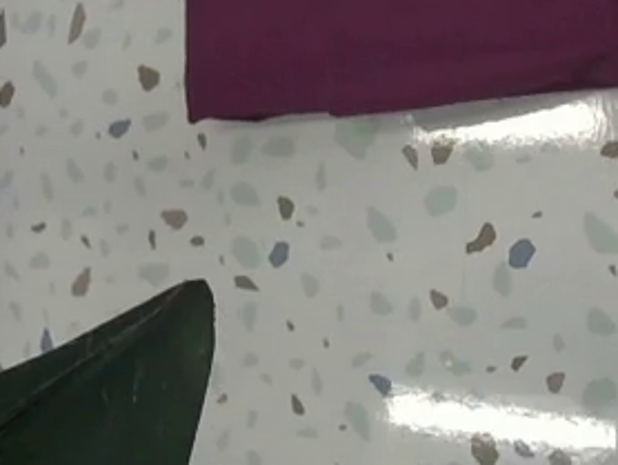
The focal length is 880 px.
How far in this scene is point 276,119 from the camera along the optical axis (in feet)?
1.63

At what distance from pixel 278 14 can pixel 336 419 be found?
0.713ft

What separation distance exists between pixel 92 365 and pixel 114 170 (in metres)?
0.48

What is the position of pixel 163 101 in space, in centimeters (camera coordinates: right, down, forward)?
(-8.5, -7.9, 54.8)

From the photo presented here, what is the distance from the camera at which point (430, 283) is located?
1.457 feet

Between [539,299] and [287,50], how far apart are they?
0.18 metres

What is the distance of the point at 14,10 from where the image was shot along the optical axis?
62.5 centimetres

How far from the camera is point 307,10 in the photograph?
1.498 feet

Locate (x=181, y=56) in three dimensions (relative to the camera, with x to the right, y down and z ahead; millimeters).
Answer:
(-74, -105, 539)

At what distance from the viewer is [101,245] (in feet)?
1.91

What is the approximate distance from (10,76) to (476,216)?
36.0 centimetres

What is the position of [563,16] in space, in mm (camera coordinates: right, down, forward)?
(112, -96, 372)

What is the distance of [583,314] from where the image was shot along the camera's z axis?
395 mm

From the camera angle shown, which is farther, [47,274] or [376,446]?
[47,274]

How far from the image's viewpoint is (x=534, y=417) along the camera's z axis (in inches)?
16.20

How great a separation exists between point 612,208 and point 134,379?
12.31 inches

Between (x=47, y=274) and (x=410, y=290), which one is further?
(x=47, y=274)

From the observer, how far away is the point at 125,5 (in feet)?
1.85

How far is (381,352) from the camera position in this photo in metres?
0.46

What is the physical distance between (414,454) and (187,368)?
33.2 cm
